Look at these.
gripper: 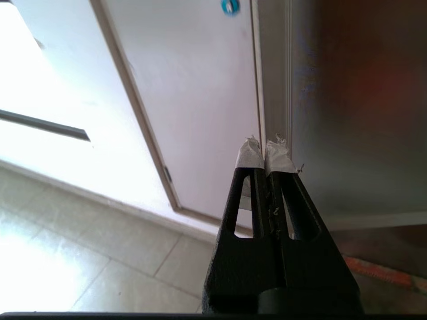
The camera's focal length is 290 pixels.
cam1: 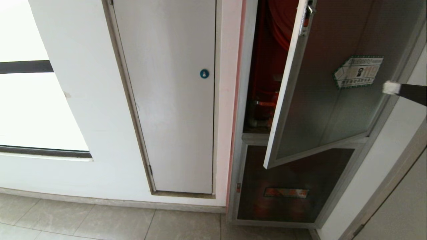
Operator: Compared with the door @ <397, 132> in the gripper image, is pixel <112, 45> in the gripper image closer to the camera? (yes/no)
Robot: no
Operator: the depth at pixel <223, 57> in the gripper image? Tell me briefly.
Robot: That's 34.0 in.
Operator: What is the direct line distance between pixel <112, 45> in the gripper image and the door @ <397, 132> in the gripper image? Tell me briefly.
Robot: Approximately 37.2 in.
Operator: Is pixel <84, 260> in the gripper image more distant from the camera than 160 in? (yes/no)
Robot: no
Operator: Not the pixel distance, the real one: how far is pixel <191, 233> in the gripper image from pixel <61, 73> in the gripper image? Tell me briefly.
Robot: Around 39.8 in, point to point.
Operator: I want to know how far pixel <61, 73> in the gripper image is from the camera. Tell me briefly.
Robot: Close to 50.2 in.
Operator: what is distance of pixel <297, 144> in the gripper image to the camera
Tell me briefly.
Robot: Its depth is about 26.3 in.
